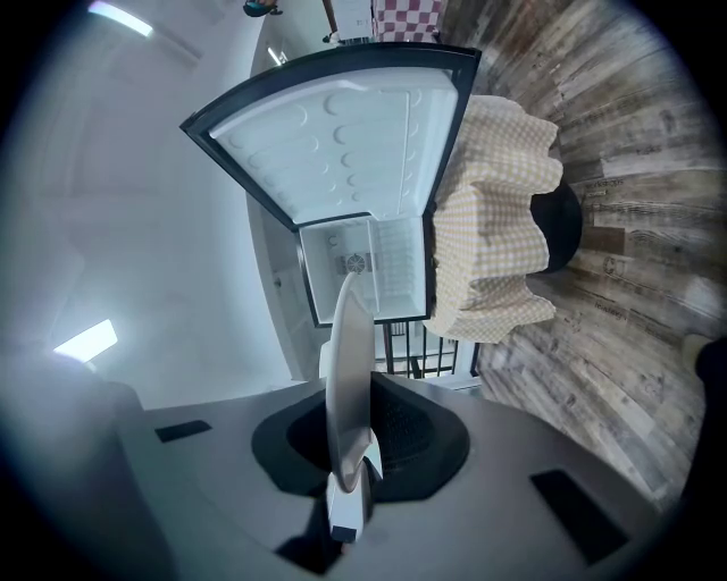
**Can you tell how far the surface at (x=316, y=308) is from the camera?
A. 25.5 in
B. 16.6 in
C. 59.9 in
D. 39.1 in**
A.

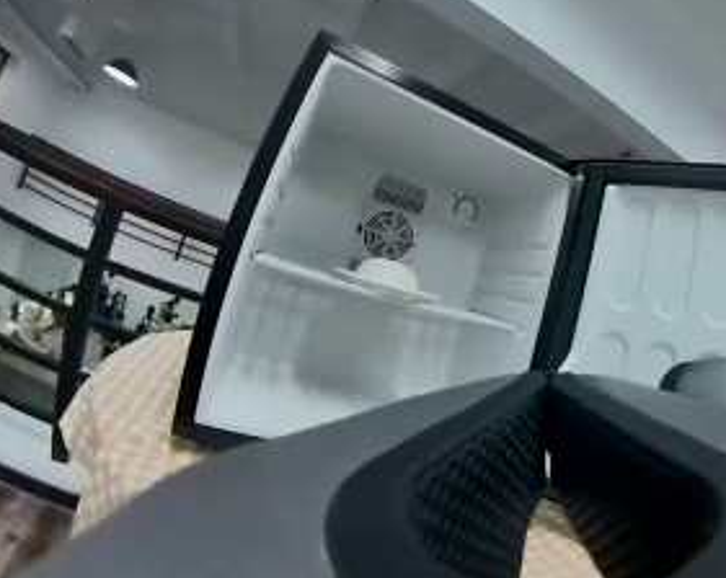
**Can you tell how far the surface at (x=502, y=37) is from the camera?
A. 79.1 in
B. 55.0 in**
B.

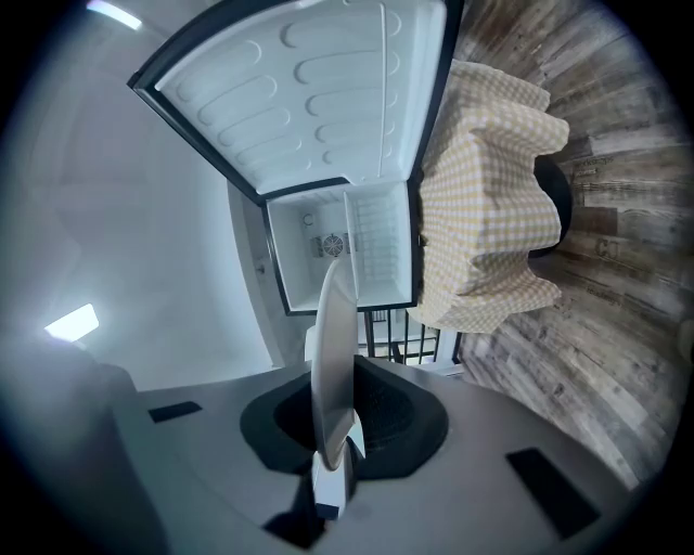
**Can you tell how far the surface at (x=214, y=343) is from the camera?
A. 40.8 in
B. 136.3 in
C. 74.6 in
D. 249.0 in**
C.

